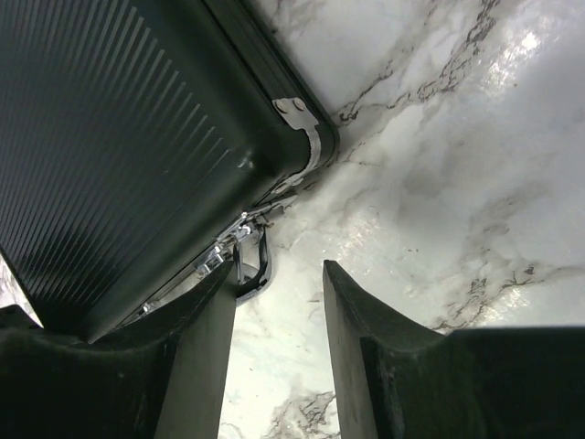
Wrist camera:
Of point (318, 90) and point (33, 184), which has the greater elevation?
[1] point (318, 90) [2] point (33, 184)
[2]
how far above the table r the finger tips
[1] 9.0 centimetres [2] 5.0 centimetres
[2]
